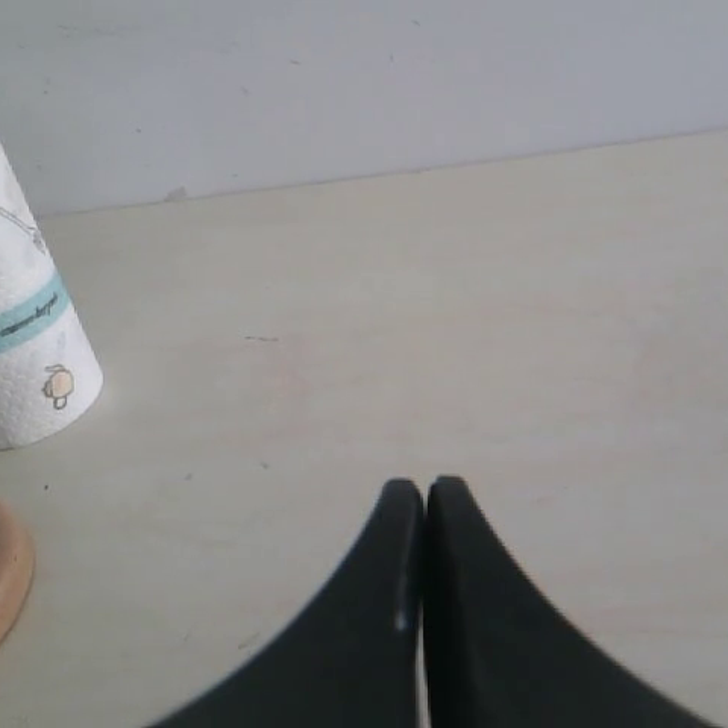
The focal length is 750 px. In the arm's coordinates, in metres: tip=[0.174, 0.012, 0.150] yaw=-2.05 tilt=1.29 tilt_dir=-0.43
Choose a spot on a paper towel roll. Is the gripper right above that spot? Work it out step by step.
Paper towel roll: pixel (23, 367)
Where the gripper would land: below the image
Offset right in the image ~ -0.233 m
Offset up in the image ~ 0.232 m
Image right, in the arm's axes = (cos(yaw), sin(yaw)) = (cos(-2.05), sin(-2.05)) = (-0.461, -0.887)
Image up, in the arm's axes = (-sin(yaw), cos(yaw)) = (0.887, -0.461)
Move = offset right * image right + offset up * image up = -0.233 * (-0.461, -0.887) + 0.232 * (0.887, -0.461) = (0.313, 0.100) m
New position = tip + move = (0.174, 0.012) + (0.313, 0.100) = (0.487, 0.112) m
Length of the move = sqrt(0.313**2 + 0.100**2) = 0.329 m
Lined up (within 0.02 m)? 0.329 >= 0.02, so no
